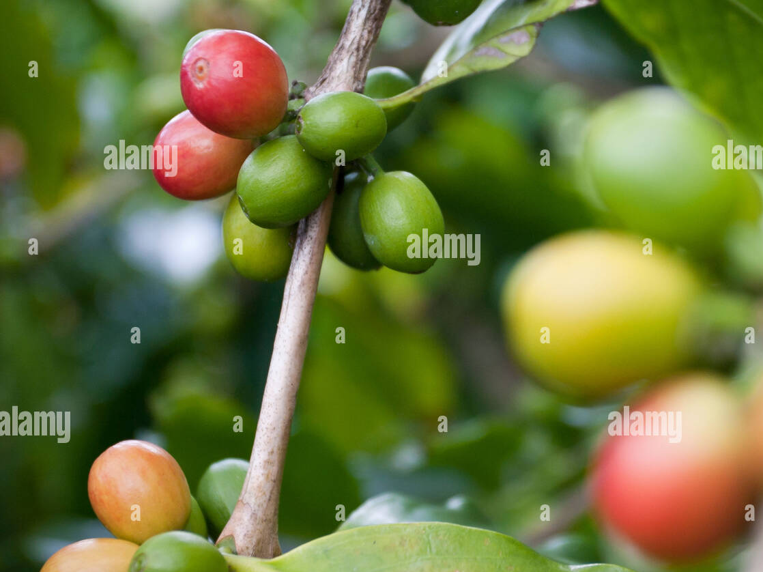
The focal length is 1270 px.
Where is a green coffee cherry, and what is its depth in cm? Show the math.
Location: (399, 220)
Edge pixels: (390, 172), (410, 273)
Span in pixels = sqrt((410 - 390)^2 + (273 - 172)^2) = 103 px
Physical span ≈ 1.3 cm
Depth = focal length * physical span / span in pixels = 1270 * 1.3 / 103 = 16.0 cm
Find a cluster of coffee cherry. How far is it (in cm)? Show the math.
Location: (289, 160)
Edge pixels: (183, 90), (433, 261)
Span in pixels = sqrt((433 - 183)^2 + (261 - 90)^2) = 303 px
Physical span ≈ 3.8 cm
Depth = focal length * physical span / span in pixels = 1270 * 3.8 / 303 = 15.9 cm
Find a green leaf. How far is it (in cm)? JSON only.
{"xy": [418, 558], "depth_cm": 14.7}
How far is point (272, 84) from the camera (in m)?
0.157
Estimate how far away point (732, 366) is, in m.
0.125
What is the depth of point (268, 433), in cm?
15.1
